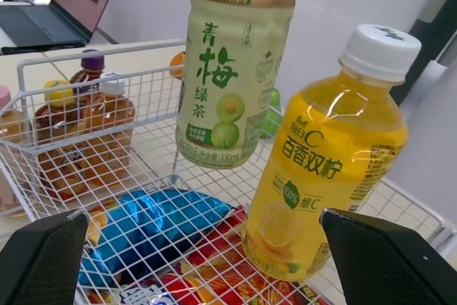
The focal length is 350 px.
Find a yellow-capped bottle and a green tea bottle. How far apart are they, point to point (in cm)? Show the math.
Yellow-capped bottle: at (343, 132), depth ≈ 16.6 cm
Green tea bottle: at (241, 11), depth ≈ 18.8 cm
Difference in the image plane ≈ 8.4 cm
Depth difference = 18.8 − 16.6 = 2.2 cm
Total distance = √(difference in the image plane² + depth difference²) = √(8.4² + 2.2²) = 8.7 cm
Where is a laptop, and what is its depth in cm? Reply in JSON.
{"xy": [65, 22], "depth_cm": 108.2}
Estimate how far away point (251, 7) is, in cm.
18.7
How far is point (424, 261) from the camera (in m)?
0.067
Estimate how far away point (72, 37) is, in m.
1.021
